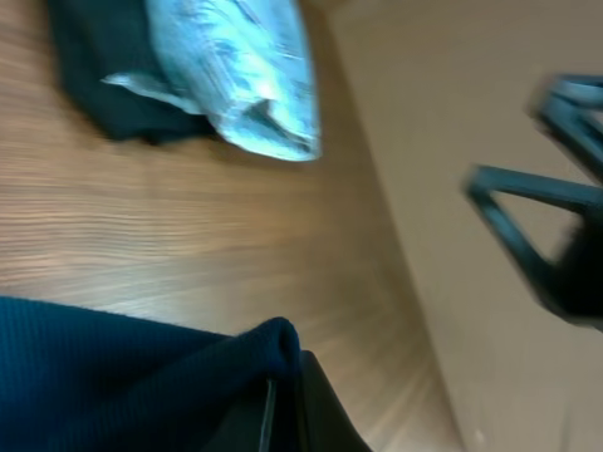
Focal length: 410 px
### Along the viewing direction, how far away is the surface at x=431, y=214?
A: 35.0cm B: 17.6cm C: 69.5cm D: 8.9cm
C

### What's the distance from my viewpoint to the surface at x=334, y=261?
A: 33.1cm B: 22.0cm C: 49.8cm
C

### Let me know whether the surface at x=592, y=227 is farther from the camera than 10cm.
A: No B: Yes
B

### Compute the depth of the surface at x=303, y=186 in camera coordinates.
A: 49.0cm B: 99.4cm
A

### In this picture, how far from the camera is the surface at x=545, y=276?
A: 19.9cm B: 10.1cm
A

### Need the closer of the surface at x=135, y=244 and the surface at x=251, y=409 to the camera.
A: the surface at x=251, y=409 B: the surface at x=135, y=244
A

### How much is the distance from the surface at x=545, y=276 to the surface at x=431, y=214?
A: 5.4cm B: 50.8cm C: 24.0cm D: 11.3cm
B

